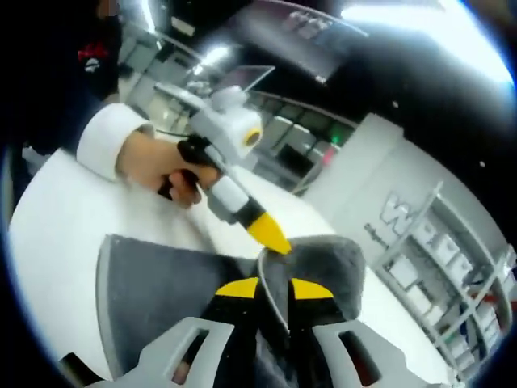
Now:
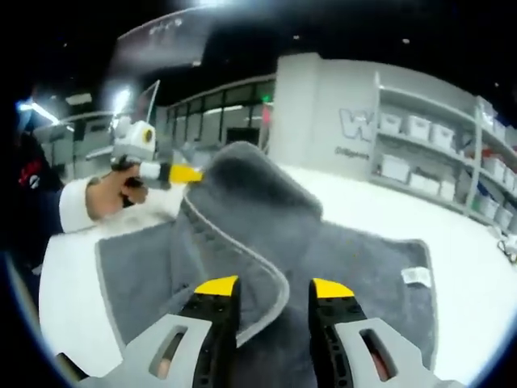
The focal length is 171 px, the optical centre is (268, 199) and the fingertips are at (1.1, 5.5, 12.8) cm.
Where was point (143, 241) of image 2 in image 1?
[171, 266]
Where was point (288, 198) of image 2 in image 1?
[347, 305]
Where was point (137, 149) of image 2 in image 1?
[227, 145]
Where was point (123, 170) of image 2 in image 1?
[192, 162]
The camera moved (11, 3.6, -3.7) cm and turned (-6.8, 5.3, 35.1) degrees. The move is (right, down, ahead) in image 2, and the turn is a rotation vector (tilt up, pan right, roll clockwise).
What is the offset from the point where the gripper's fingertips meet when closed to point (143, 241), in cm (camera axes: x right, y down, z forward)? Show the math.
Same point in image 1: (171, 266)
Lens distortion: too large to triangulate
Estimated depth ≈ 17.0 cm
Right of the camera ≈ -16.1 cm
Down from the camera ≈ 5.4 cm
Offset = (right, down, depth) - fingertips = (-16.1, 5.4, 17.0) - (1.1, 5.5, 12.8) = (-17.2, -0.1, 4.2) cm
Is that point where the fingertips would close? no
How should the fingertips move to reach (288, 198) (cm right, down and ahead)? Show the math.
Same point in image 1: (347, 305)
Lens distortion: too large to triangulate
Estimated depth ≈ 23.9 cm
Right of the camera = (x - centre x) · depth / focal length = (288 - 268) · 23.9 / 171 = 2.8 cm
Down from the camera = (y - centre y) · depth / focal length = (198 - 199) · 23.9 / 171 = -0.1 cm
Offset = (right, down, depth) - fingertips = (2.8, -0.1, 23.9) - (1.1, 5.5, 12.8) = (1.7, -5.6, 11.1) cm
Is that point where the fingertips would close? no
